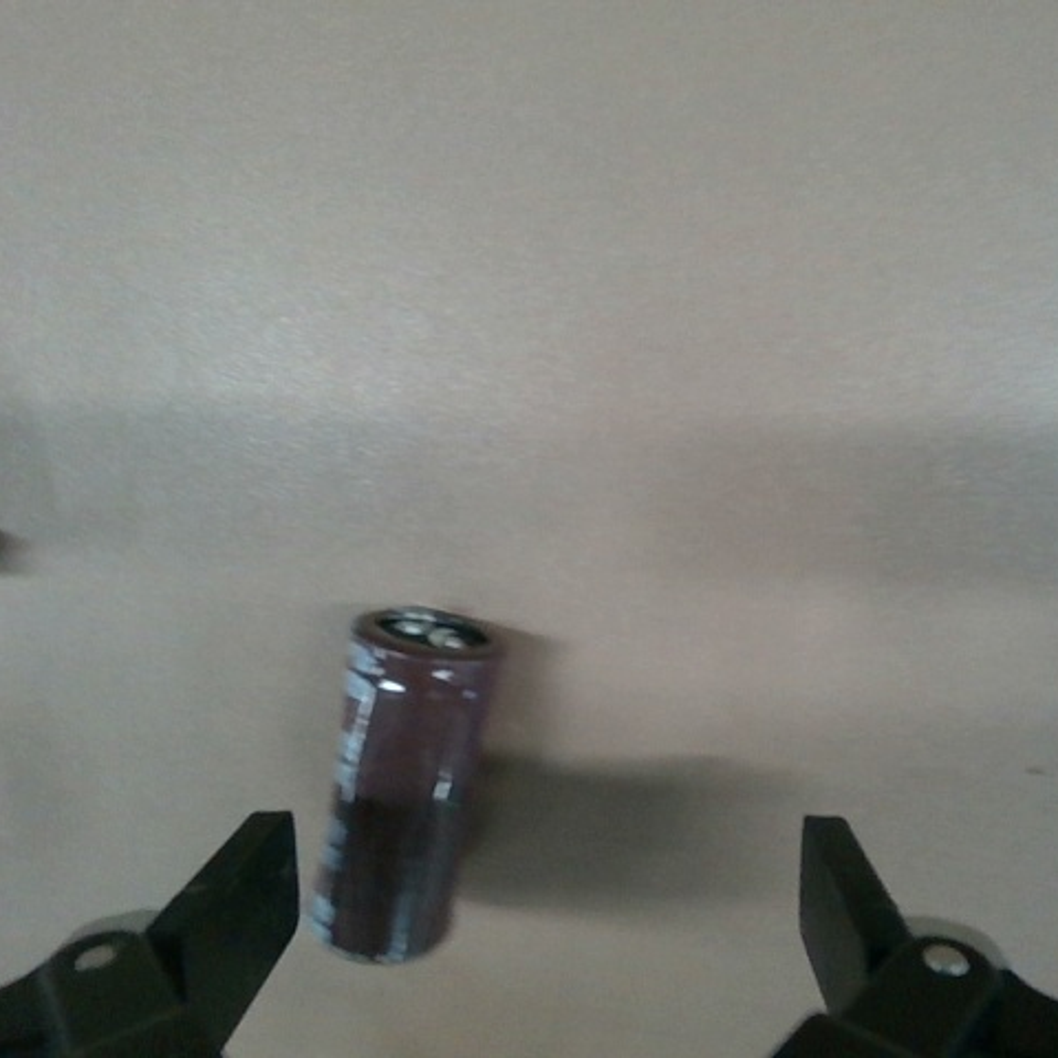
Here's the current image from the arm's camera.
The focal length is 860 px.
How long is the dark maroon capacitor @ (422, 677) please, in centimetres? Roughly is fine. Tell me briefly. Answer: Roughly 7 centimeters at its longest.
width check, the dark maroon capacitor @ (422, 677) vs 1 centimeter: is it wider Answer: yes
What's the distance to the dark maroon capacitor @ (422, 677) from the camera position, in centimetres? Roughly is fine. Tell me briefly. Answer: Depth: 15 centimeters.
